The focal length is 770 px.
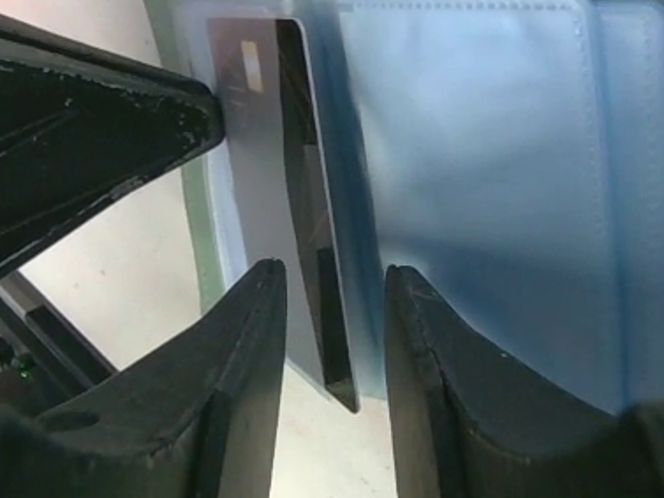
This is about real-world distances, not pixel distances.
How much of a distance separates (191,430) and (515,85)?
0.250 feet

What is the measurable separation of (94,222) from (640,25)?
0.878ft

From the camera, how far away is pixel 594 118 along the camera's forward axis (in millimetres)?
110

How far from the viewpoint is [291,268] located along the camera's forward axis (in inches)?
7.32

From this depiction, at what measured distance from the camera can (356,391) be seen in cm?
18.8

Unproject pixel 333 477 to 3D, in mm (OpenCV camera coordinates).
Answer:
(1, 70, 243)

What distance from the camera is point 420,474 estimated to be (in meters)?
0.088

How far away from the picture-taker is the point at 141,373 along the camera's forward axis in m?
0.091

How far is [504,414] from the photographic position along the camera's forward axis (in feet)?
0.249

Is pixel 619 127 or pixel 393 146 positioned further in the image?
pixel 393 146

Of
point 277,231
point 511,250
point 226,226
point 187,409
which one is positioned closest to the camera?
point 187,409

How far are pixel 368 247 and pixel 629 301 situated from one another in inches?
2.45

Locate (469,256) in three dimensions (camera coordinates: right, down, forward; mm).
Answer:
(26, 1, 144)

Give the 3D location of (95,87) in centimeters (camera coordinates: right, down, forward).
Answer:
(-5.4, -3.7, 17.2)

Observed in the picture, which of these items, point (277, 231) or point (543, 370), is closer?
point (543, 370)

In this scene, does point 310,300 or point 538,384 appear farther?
point 310,300

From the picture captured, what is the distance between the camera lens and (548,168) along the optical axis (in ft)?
0.398

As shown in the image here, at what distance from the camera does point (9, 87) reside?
16.5 centimetres

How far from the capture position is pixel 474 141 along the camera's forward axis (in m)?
0.131

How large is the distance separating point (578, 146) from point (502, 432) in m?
0.059

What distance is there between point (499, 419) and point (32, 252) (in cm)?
13.6

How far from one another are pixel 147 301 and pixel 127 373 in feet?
0.739

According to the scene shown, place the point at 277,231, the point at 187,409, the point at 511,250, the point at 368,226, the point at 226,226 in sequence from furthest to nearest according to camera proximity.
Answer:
the point at 226,226 > the point at 277,231 > the point at 368,226 > the point at 511,250 > the point at 187,409
